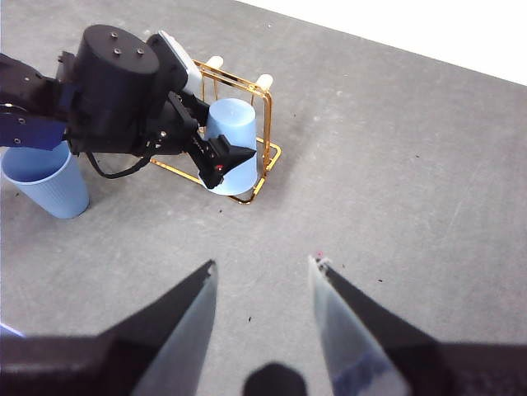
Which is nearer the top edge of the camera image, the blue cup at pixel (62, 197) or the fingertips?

The blue cup at pixel (62, 197).

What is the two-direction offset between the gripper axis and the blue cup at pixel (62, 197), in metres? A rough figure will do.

Left 0.27 metres, down 0.10 metres.

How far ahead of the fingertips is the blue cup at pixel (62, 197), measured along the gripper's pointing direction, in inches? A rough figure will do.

Approximately 13 inches.

